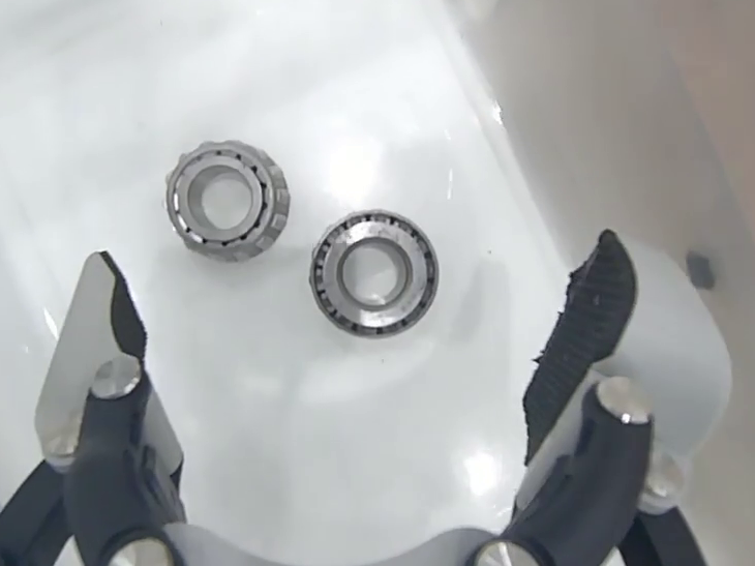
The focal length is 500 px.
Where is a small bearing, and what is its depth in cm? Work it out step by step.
Position in the image: (227, 197)
Endpoints: (167, 200), (290, 200)
Apparent size = 290 - 167 = 123 px
True size ≈ 3.7 cm
Distance from the camera = focal length * true size / apparent size = 500 * 3.7 / 123 = 15.0 cm
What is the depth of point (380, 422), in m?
0.164
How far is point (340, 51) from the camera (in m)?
0.163
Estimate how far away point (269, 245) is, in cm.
16.1
